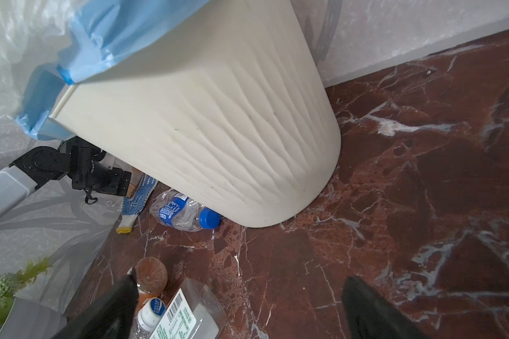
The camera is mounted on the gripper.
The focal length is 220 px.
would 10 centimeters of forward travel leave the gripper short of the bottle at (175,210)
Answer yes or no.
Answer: Yes
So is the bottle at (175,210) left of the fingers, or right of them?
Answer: left
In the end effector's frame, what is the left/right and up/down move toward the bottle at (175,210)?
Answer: Left 10.2 centimeters, down 15.1 centimeters
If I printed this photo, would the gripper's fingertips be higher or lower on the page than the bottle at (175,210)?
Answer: Lower
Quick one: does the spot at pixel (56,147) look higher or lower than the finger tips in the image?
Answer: Higher
